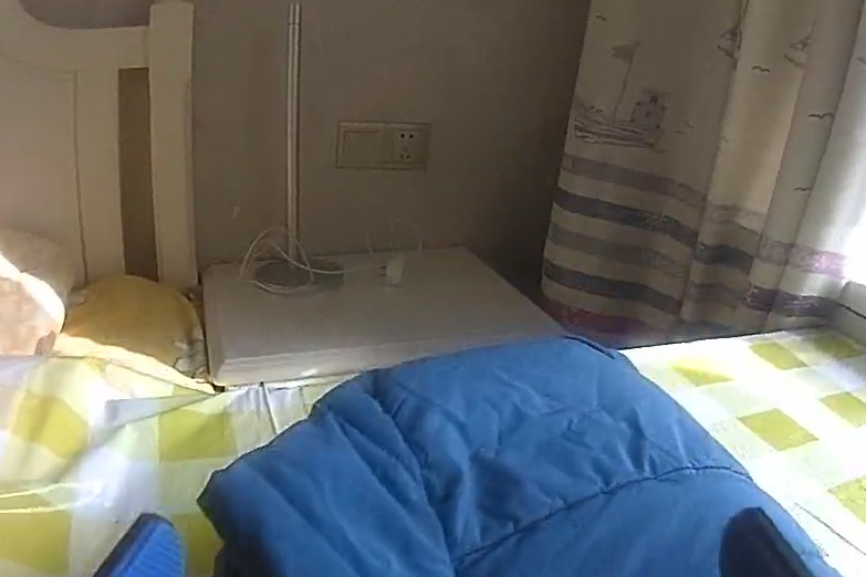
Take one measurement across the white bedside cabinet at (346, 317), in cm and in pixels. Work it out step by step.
True size ≈ 52.6 cm
Opposite edges: (205, 327), (537, 304)
Apparent size = √((537 - 205)² + (327 - 304)²) = 333 px
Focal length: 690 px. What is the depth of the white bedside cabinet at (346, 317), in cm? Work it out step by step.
Depth = focal length · true size / apparent size = 690 · 52.6 / 333 = 109.0 cm
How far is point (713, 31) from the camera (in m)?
0.91
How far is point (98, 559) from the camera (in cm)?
33.2
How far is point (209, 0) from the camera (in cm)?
97.9
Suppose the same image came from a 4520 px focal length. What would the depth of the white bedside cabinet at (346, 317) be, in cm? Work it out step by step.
Depth = focal length · true size / apparent size = 4520 · 52.6 / 333 = 714.0 cm
